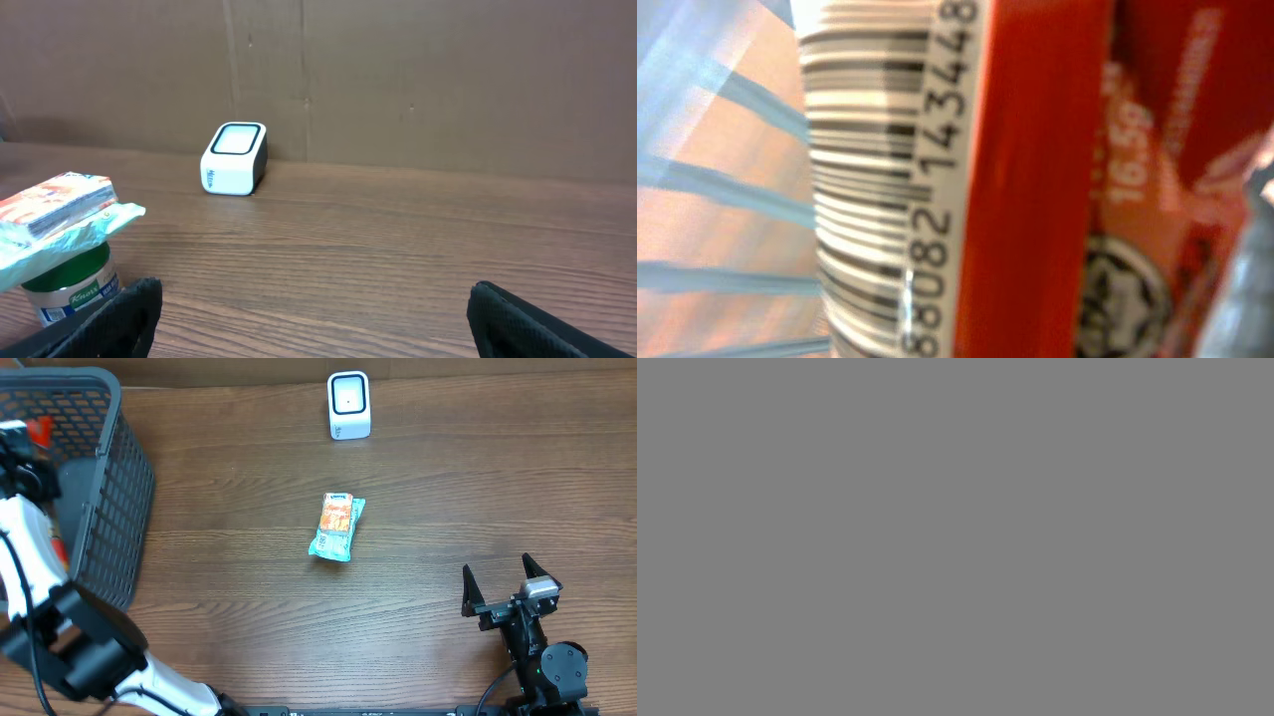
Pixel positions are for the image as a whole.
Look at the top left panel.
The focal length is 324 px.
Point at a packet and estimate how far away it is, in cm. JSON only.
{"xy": [60, 210], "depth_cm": 25.5}
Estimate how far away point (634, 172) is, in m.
0.529
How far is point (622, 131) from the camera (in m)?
0.508
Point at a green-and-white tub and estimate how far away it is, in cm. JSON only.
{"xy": [69, 290], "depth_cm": 26.6}
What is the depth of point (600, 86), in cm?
49.0
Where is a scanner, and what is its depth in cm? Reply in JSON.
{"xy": [236, 157], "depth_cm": 51.5}
